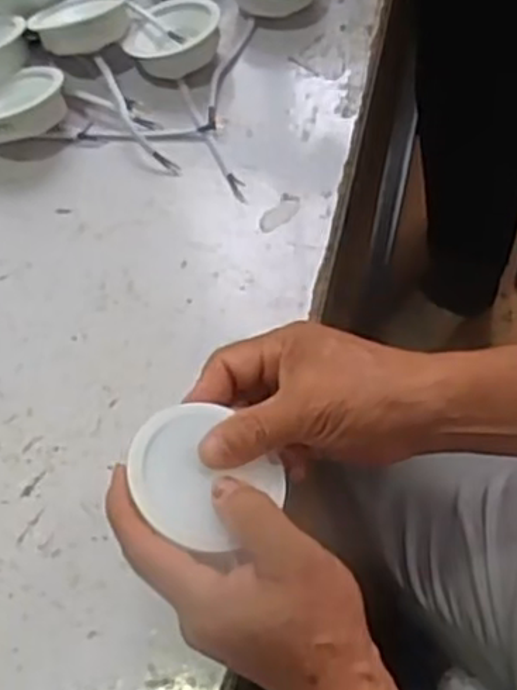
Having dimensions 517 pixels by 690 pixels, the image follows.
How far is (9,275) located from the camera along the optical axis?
1.850ft

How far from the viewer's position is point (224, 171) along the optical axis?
0.583m

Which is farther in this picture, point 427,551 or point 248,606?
point 427,551

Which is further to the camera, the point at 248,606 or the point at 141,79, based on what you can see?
the point at 141,79

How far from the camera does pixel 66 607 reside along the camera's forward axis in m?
0.458

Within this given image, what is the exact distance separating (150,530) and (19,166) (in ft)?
1.087

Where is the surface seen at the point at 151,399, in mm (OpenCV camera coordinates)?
(-61, 32, 511)

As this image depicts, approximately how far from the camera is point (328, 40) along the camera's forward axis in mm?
636

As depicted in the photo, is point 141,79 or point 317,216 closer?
point 317,216

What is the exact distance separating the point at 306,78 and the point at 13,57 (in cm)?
20.3

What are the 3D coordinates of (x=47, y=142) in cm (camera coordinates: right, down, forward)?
(-14.1, -13.8, 60.9)

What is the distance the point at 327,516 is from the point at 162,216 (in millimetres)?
264

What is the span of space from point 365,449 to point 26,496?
202 millimetres

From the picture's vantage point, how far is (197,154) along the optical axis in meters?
0.595

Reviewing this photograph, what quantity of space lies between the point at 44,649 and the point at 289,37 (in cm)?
45.2

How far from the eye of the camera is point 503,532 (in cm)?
55.9

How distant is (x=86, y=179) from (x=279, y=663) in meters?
0.365

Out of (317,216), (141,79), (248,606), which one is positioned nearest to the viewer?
(248,606)

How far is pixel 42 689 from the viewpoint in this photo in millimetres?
441

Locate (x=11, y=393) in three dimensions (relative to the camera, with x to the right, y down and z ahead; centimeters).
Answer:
(-14.2, 2.9, 52.4)

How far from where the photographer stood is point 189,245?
0.557 m

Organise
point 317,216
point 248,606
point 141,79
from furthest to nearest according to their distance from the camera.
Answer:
point 141,79 > point 317,216 > point 248,606

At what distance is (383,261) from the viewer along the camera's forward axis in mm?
1293
